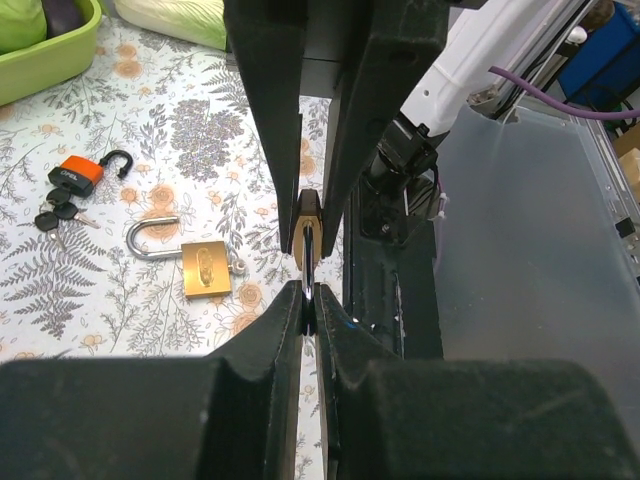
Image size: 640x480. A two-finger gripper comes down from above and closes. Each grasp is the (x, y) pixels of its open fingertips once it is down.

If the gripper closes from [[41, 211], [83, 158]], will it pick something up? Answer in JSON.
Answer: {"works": true}

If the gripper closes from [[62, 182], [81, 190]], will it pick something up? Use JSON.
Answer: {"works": false, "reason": "too_narrow"}

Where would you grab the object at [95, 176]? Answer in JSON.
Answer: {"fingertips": [[46, 175], [98, 197]]}

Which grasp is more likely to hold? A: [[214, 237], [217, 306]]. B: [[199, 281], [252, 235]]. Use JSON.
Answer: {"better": "A", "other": "finger_hits_object"}

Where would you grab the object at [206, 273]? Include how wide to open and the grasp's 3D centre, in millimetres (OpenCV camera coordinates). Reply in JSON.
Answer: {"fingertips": [[174, 275], [236, 267]], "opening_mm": 72, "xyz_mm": [-124, 32, 458]}

